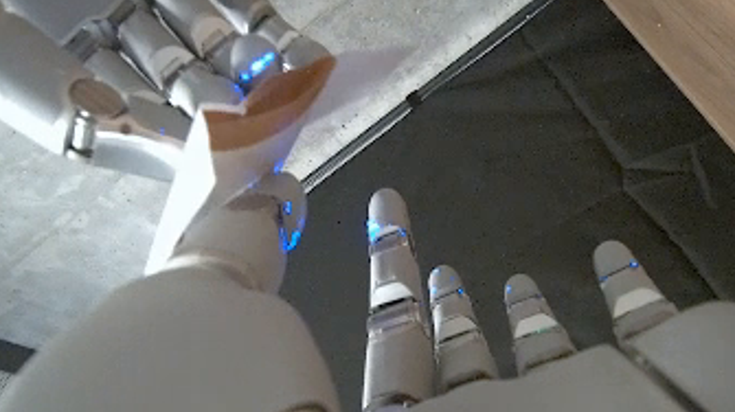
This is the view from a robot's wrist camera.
> When you look at this photo, can you tell me which of the two, the spot at (490, 218) or the spot at (312, 16), is positioned farther away from the camera that took it?
The spot at (312, 16)
> Nearer to camera: the spot at (711, 167), or the spot at (569, 51)?
The spot at (711, 167)
> From the spot at (490, 218), how far is the spot at (711, 167), in centimeters?
About 27.8 cm
> Tell me: the spot at (560, 128) or the spot at (670, 128), which is nearer the camera?
The spot at (670, 128)
> the depth at the spot at (99, 235), in centimeters?
About 108.4 cm
